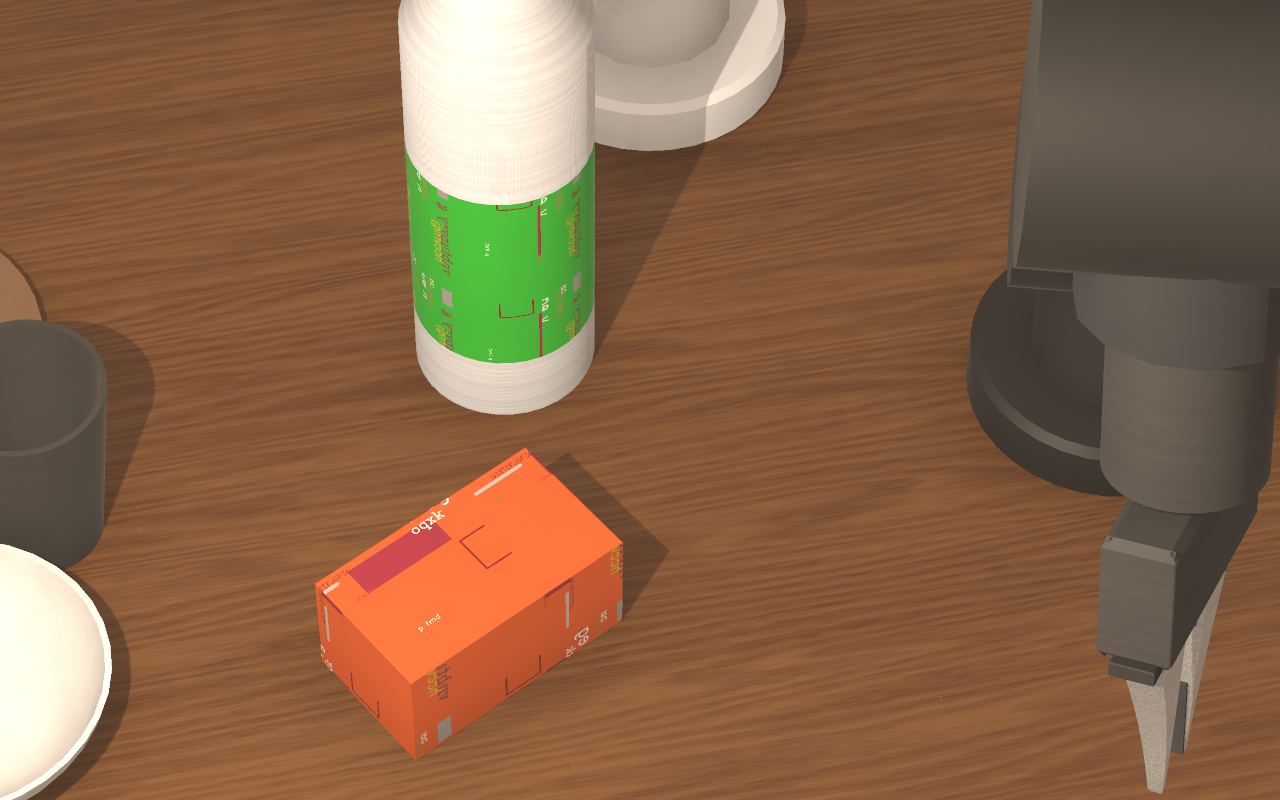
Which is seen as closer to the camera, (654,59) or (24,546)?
(24,546)

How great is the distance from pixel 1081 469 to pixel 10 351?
0.506m

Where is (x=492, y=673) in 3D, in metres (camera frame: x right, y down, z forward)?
(-0.067, 0.124, 1.754)

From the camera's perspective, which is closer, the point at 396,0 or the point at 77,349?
the point at 77,349

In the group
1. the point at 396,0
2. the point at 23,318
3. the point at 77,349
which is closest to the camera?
the point at 77,349

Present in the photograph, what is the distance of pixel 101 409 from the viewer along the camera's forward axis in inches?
68.92

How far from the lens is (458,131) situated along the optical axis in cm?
172.6

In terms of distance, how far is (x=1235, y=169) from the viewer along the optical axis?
3.957 feet

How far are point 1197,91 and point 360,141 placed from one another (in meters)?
0.850

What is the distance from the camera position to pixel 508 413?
1882 mm

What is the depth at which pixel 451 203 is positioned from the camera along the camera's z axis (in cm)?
176.8

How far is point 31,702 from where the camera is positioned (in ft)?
5.811

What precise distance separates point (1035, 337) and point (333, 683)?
374mm

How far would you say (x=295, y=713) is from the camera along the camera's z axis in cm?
177.4

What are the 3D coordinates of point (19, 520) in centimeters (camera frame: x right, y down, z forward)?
(-28.5, 5.5, 177.9)

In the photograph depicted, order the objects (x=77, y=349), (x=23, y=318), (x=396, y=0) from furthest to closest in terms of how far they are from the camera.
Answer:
(x=396, y=0), (x=23, y=318), (x=77, y=349)

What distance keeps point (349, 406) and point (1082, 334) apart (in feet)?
1.173

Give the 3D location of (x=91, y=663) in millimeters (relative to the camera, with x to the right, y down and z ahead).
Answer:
(-249, 119, 1757)

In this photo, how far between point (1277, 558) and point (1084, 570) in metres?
0.092

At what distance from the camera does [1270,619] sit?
1813 mm

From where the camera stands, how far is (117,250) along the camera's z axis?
6.379 feet

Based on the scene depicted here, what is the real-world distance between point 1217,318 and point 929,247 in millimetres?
703
